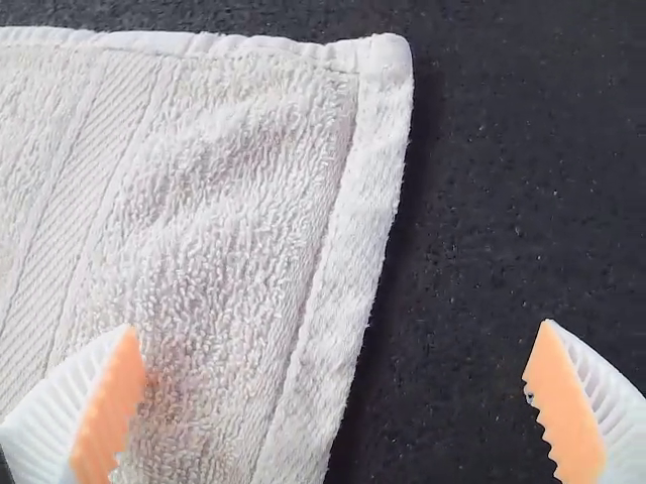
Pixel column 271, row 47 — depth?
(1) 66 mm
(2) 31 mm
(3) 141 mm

3

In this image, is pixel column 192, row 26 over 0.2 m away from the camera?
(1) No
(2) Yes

1

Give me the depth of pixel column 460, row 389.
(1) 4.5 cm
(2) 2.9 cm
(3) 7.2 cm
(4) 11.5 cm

4

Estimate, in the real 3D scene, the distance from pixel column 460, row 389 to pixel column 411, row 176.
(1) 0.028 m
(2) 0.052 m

2

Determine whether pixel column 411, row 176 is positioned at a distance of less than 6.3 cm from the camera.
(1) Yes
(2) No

2

